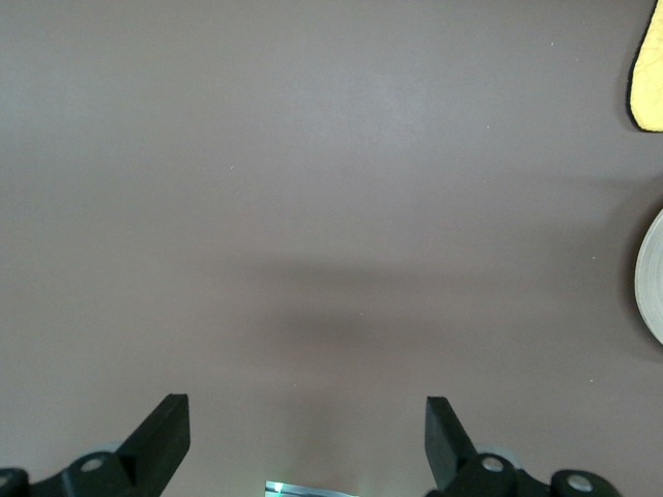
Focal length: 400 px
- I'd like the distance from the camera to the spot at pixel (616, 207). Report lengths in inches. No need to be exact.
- Around 22 inches.
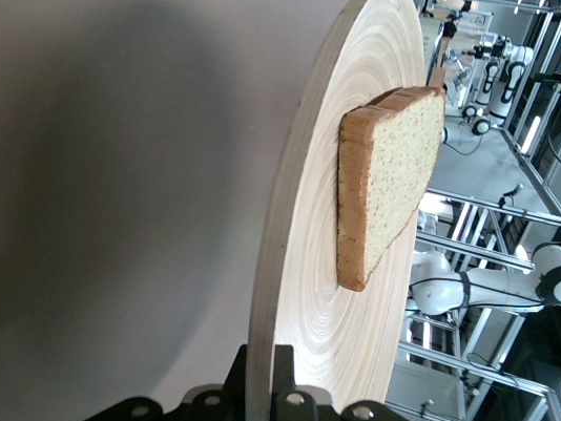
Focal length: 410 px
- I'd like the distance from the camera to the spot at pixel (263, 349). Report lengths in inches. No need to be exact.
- Around 4 inches.
